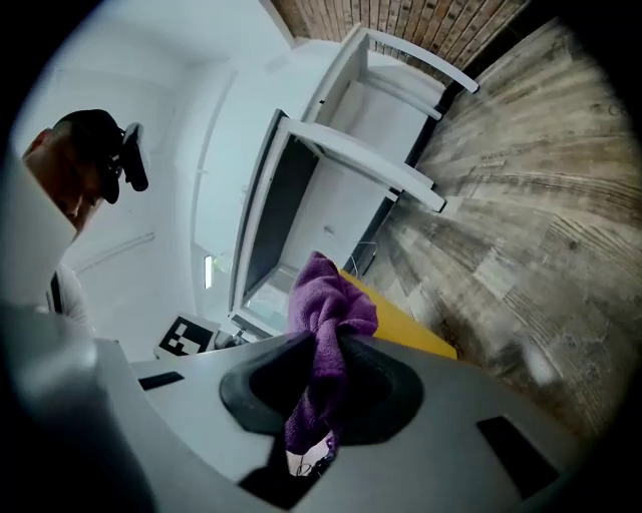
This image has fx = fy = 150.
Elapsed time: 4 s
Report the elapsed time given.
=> 4 seconds
distance from pixel 335,181 to pixel 328,186 (cm)?
=> Close to 7.3 centimetres.
Now find how far pixel 433,165 is from pixel 226,176. Use cm.
=> About 182.6 centimetres.
Please report the distance between the lens and the cloth at pixel 327,301. Use cm.
=> It's 11.6 centimetres away.
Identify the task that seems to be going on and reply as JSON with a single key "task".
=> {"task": "holding a purple cloth with the gripper"}
Kindly provide the distance between the cloth at pixel 327,301 and pixel 405,268. Use cm.
=> Just about 57.9 centimetres.
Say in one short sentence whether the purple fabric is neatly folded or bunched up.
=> The purple fabric is bunched up.
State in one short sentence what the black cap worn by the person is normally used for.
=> It is normally worn on the head to shade the face from light.
